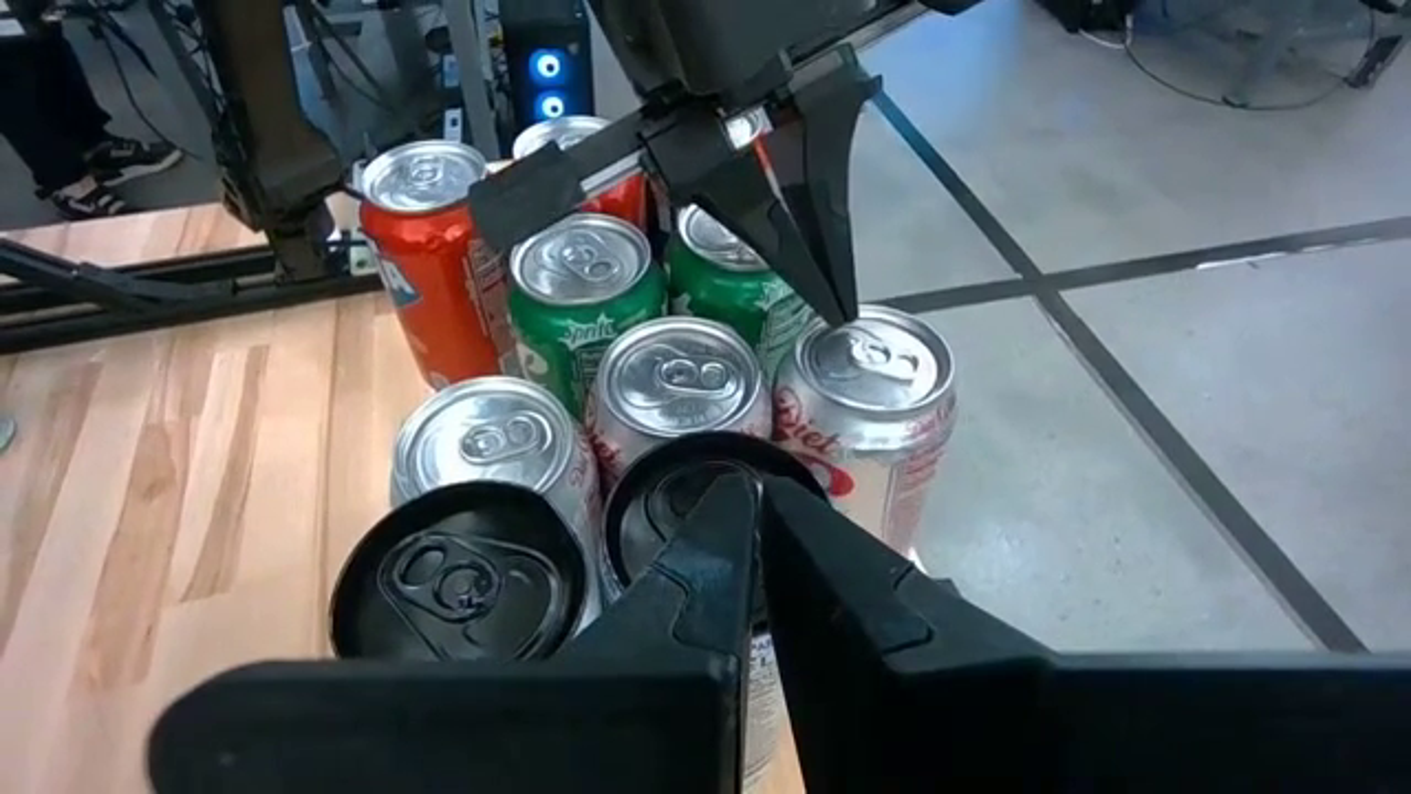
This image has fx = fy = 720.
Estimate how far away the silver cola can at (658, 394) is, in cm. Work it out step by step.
Physical size ≈ 6.2 cm
Endpoints: (584, 417), (759, 364)
Apparent size = √((759 - 584)² + (417 - 364)²) = 183 px
Distance = focal length × physical size / apparent size = 720 × 6.2 / 183 = 24.4 cm
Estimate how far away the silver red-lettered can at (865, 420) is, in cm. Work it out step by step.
Physical size ≈ 6.2 cm
Endpoints: (775, 389), (944, 447)
Apparent size = √((944 - 775)² + (447 - 389)²) = 179 px
Distance = focal length × physical size / apparent size = 720 × 6.2 / 179 = 24.9 cm
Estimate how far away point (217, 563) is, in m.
0.481
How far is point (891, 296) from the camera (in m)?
1.960
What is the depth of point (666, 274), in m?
0.295
